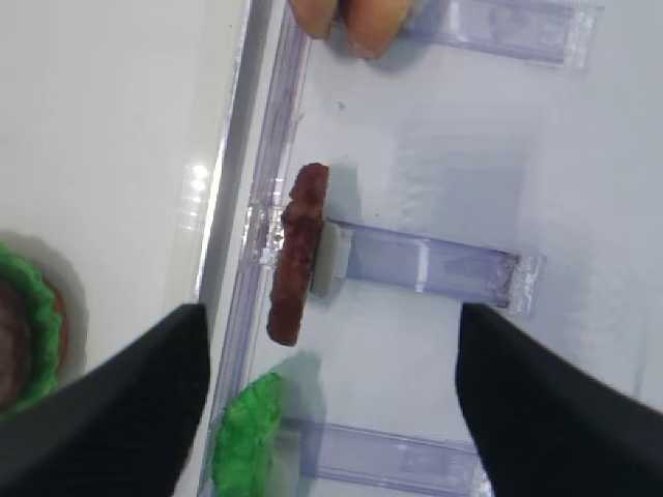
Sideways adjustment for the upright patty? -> left by 1.5 centimeters
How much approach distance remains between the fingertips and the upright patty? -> 8.7 centimeters
